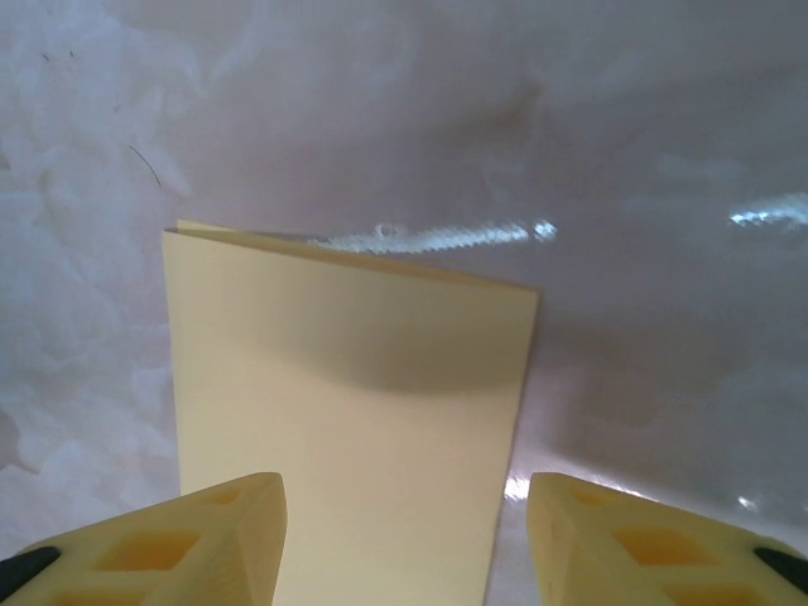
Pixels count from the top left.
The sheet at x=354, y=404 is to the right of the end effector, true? Nope
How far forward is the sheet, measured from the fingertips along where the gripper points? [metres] About 0.026 meters
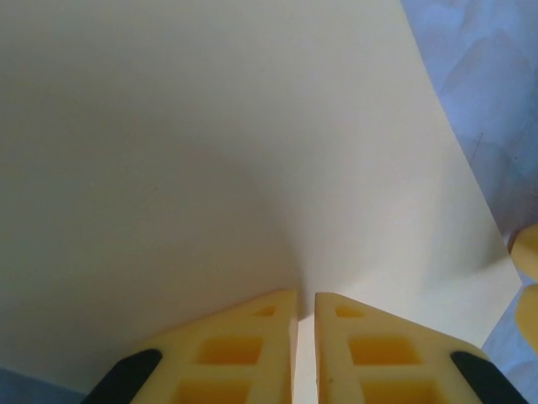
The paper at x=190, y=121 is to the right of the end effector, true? Nope
